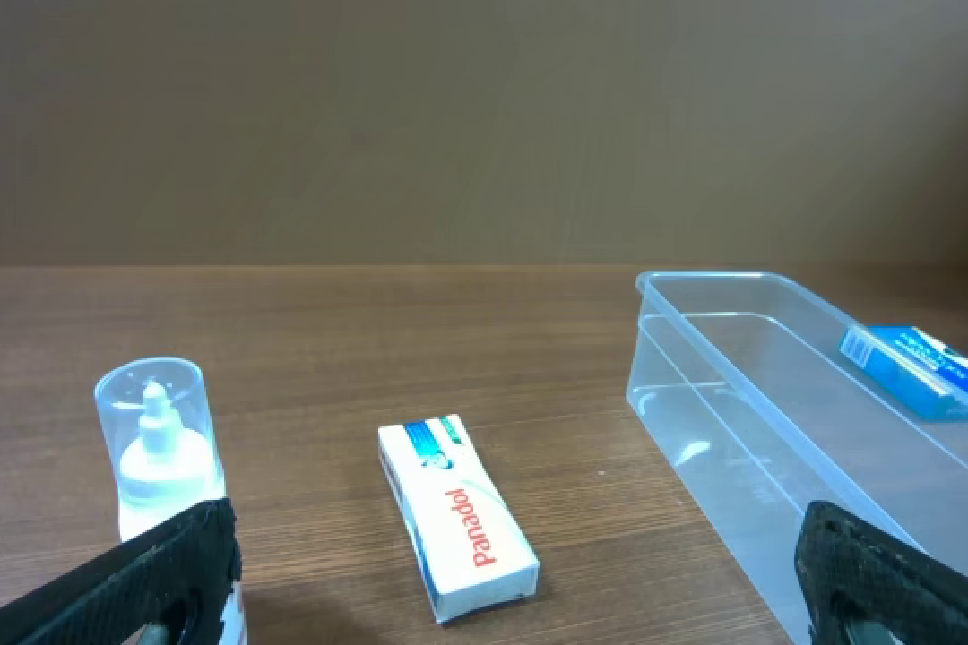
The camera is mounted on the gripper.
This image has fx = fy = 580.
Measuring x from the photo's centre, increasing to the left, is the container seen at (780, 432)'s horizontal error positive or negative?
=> negative
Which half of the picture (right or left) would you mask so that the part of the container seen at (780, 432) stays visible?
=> left
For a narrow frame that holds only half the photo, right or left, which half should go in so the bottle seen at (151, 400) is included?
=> left
